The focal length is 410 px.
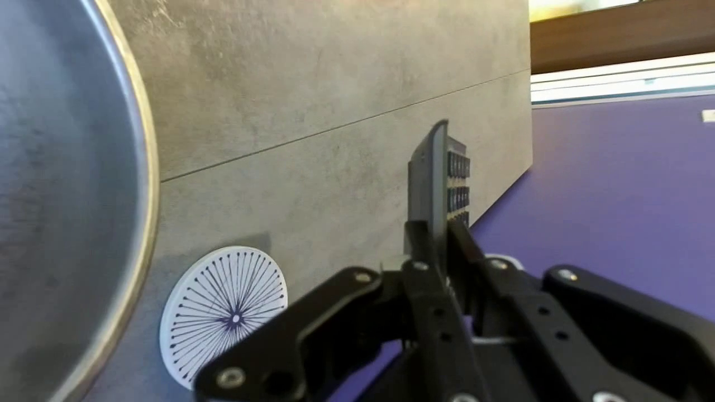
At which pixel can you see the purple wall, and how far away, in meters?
[614, 195], 0.789 meters

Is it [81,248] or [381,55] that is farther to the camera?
[381,55]

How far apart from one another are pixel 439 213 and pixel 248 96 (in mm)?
200

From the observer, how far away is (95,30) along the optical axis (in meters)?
0.140

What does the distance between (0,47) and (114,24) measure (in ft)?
0.116

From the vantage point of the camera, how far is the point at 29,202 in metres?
0.156

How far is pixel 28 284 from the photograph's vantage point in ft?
0.509

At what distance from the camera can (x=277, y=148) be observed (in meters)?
0.326

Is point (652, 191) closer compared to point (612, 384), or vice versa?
point (612, 384)

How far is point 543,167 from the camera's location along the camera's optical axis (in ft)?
3.126

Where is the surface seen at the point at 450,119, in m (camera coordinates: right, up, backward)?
(0.130, 0.121, -0.590)

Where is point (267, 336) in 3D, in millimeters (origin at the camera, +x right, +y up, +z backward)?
(-21, -31, -95)

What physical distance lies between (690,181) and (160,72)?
3.106 feet

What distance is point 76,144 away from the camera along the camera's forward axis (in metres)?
0.155

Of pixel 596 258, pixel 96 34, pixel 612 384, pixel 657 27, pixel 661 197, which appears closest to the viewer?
pixel 612 384

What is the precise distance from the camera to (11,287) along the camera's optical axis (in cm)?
15.3

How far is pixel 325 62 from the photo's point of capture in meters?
0.365

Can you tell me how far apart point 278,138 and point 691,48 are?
2.436m
